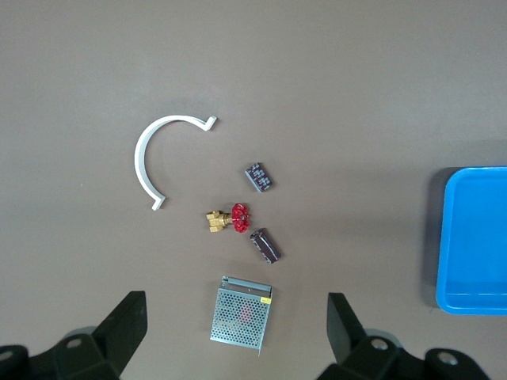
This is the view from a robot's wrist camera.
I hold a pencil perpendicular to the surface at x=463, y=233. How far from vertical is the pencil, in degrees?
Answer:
1
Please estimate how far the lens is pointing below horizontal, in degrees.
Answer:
79
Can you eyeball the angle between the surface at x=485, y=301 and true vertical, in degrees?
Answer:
33
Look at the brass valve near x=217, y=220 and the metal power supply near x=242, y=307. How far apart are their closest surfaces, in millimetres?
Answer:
96
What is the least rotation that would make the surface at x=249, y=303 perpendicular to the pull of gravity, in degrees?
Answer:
1
